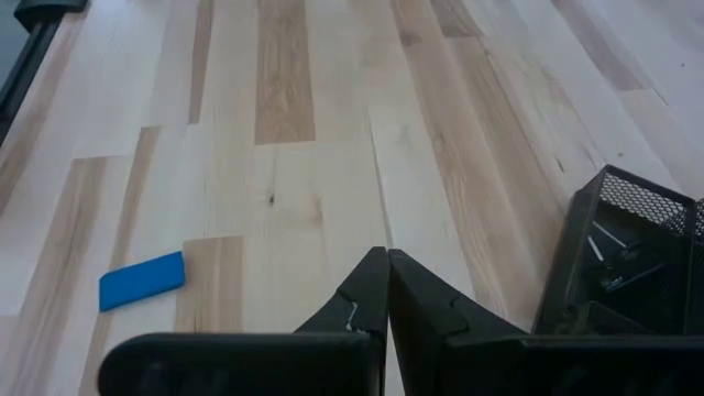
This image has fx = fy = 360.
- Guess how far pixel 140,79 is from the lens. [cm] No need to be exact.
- 30 centimetres
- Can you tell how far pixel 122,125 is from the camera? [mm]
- 275 millimetres
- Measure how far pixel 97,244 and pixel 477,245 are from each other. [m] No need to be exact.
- 0.24 metres
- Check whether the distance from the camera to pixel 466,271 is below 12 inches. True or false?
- true
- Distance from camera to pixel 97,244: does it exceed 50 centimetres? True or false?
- false
